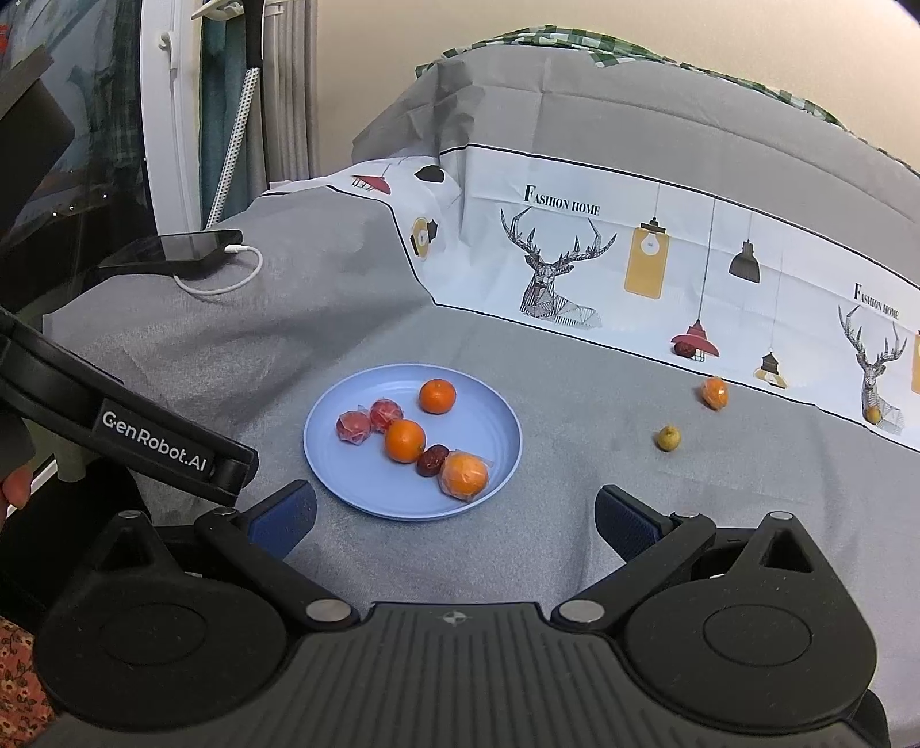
Q1. Is the small orange fruit seen at x=403, y=442 wider than what fits between fingers that open to 1.6 centimeters? Return a boolean.
A1. True

Q2. With respect to the dark date seen at x=432, y=458, what is the relative position of the blue plate seen at x=483, y=427 along the camera's left/right, up/down and forward/back axes? Give it in centimeters.
A2. Right by 4.8 centimeters, up by 2.2 centimeters and forward by 5.6 centimeters.

Q3. Looking through the camera, how would the dark date seen at x=432, y=458 have to move, left/right, up/down and forward/back, to end up at the small orange fruit seen at x=403, y=442? Give it in centimeters.
A3. Left by 2.5 centimeters, up by 1.4 centimeters and back by 0.2 centimeters.

